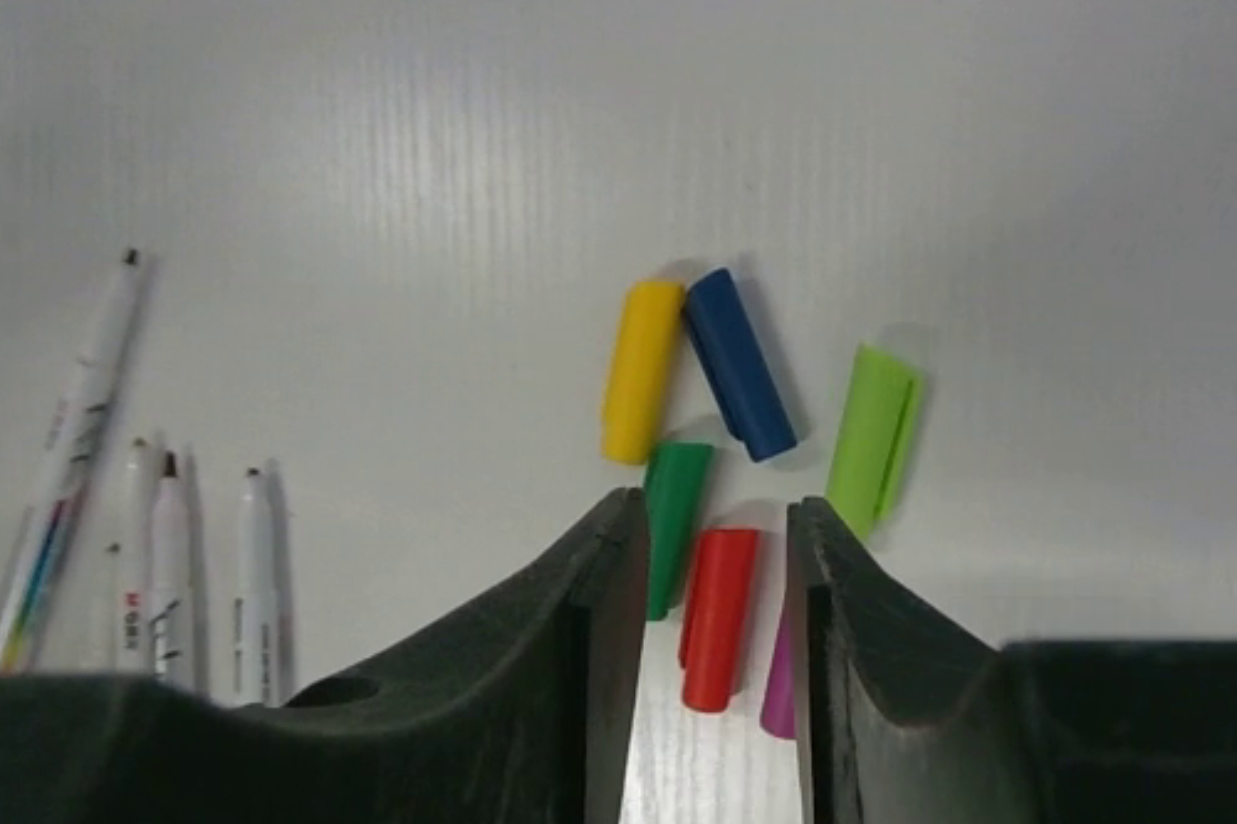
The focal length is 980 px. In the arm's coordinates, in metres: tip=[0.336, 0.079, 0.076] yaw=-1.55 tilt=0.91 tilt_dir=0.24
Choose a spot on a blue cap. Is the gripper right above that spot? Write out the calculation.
Blue cap: at (716, 315)
Going straight down, the gripper lands at: (823, 471)
Error right in the picture ≈ -0.021 m
Error up in the picture ≈ 0.033 m
Picture right, in the arm's axes = (cos(yaw), sin(yaw)) = (cos(-1.55), sin(-1.55)) = (0.021, -1.000)
Picture up, in the arm's axes = (-sin(yaw), cos(yaw)) = (1.000, 0.021)
Move = error right * picture right + error up * picture up = -0.021 * (0.021, -1.000) + 0.033 * (1.000, 0.021) = (0.033, 0.022) m
New position = tip + move = (0.336, 0.079) + (0.033, 0.022) = (0.369, 0.101) m
Length of the move = sqrt(0.033^2 + 0.022^2) = 0.040 m
Lined up (within 0.02 m)? 0.040 >= 0.02, so no
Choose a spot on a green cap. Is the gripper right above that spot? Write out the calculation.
Green cap: at (886, 387)
Going straight down, the gripper lands at: (823, 471)
Error right in the picture ≈ 0.014 m
Error up in the picture ≈ 0.019 m
Picture right, in the arm's axes = (cos(yaw), sin(yaw)) = (cos(-1.55), sin(-1.55)) = (0.021, -1.000)
Picture up, in the arm's axes = (-sin(yaw), cos(yaw)) = (1.000, 0.021)
Move = error right * picture right + error up * picture up = 0.014 * (0.021, -1.000) + 0.019 * (1.000, 0.021) = (0.019, -0.014) m
New position = tip + move = (0.336, 0.079) + (0.019, -0.014) = (0.355, 0.065) m
Length of the move = sqrt(0.019^2 + (-0.014)^2) = 0.024 m
Lined up (within 0.02 m)? 0.024 >= 0.02, so no
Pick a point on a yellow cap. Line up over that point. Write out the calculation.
Yellow cap: at (649, 325)
Going straight down, the gripper lands at: (823, 471)
Error right in the picture ≈ -0.037 m
Error up in the picture ≈ 0.032 m
Picture right, in the arm's axes = (cos(yaw), sin(yaw)) = (cos(-1.55), sin(-1.55)) = (0.021, -1.000)
Picture up, in the arm's axes = (-sin(yaw), cos(yaw)) = (1.000, 0.021)
Move = error right * picture right + error up * picture up = -0.037 * (0.021, -1.000) + 0.032 * (1.000, 0.021) = (0.031, 0.038) m
New position = tip + move = (0.336, 0.079) + (0.031, 0.038) = (0.367, 0.117) m
Length of the move = sqrt(0.031^2 + 0.038^2) = 0.049 m
Lined up to begin with (within 0.02 m)? 0.049 >= 0.02, so no
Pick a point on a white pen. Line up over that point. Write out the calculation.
White pen: at (72, 444)
Going straight down, the gripper lands at: (823, 471)
Error right in the picture ≈ -0.205 m
Error up in the picture ≈ 0.003 m
Picture right, in the arm's axes = (cos(yaw), sin(yaw)) = (cos(-1.55), sin(-1.55)) = (0.021, -1.000)
Picture up, in the arm's axes = (-sin(yaw), cos(yaw)) = (1.000, 0.021)
Move = error right * picture right + error up * picture up = -0.205 * (0.021, -1.000) + 0.003 * (1.000, 0.021) = (-0.001, 0.205) m
New position = tip + move = (0.336, 0.079) + (-0.001, 0.205) = (0.335, 0.284) m
Length of the move = sqrt((-0.001)^2 + 0.205^2) = 0.205 m
Lined up to begin with (within 0.02 m)? 0.205 >= 0.02, so no
